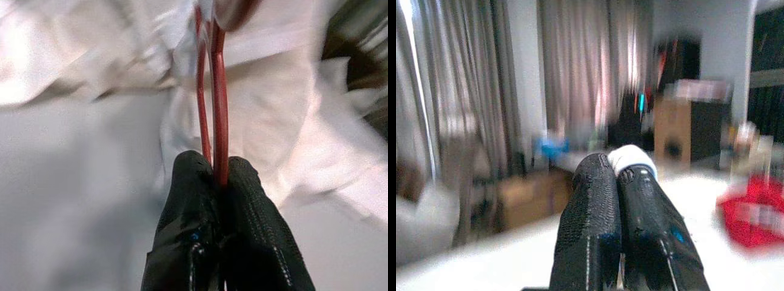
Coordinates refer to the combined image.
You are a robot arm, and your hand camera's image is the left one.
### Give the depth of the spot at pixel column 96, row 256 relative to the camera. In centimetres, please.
14

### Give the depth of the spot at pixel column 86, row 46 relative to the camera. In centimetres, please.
19

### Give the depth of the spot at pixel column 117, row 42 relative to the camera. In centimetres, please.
21

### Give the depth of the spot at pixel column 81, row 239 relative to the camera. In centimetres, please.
14

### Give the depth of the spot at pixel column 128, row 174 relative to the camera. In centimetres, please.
18

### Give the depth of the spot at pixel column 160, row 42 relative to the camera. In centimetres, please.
22

